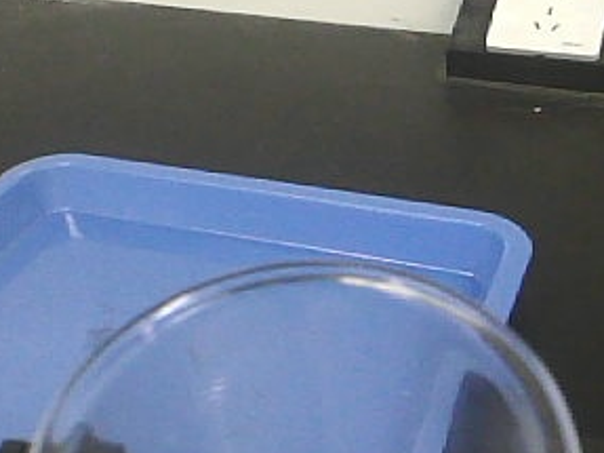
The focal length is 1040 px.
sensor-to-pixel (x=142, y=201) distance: 64.2 cm
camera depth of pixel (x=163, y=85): 82.7 cm
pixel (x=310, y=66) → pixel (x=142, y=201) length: 25.5 cm
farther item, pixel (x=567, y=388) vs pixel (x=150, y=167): pixel (x=150, y=167)
